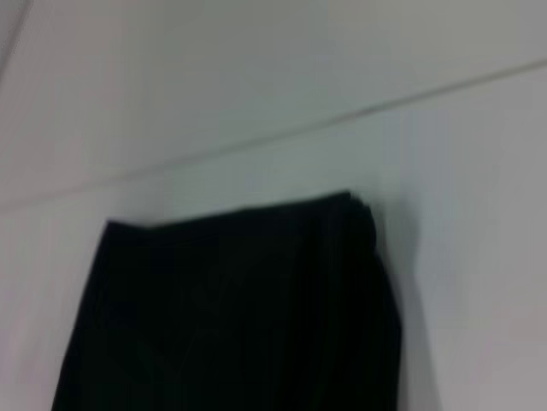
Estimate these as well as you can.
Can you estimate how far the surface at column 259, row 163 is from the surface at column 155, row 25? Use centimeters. 31.6 cm
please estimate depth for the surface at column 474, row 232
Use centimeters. 31.8 cm
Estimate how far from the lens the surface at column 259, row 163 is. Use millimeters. 450 mm
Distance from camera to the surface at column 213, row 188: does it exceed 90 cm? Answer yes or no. No
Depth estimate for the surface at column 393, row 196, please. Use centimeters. 36.0 cm
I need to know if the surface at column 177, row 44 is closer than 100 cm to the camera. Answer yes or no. Yes
